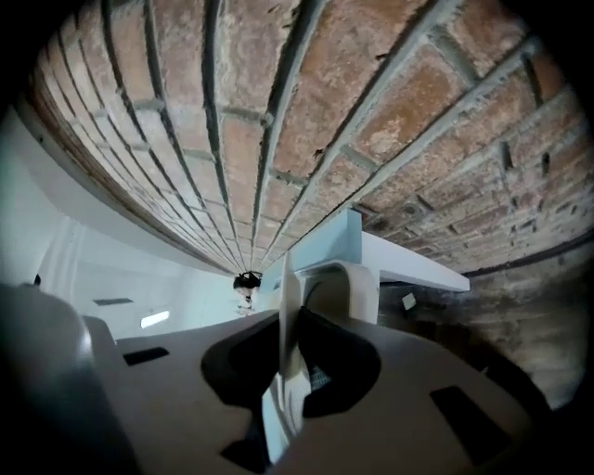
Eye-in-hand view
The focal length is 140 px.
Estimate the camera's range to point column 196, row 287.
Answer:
297.5 centimeters
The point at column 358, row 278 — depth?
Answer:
10.4 centimeters
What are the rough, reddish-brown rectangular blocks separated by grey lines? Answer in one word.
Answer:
Bricks
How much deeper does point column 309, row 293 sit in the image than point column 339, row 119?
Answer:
9.3 centimeters
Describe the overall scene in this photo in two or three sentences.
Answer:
A wide-angle, fisheye view shows a rough reddish-brown wall with grey mortar lines stretching across the top. Pale gripper parts with black pads fill the lower part of the image, close to a light blue and white object. A white surface is visible at the left, and a darker, brownish-grey area lies at the right.
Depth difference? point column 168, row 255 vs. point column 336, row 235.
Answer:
52.4 centimeters
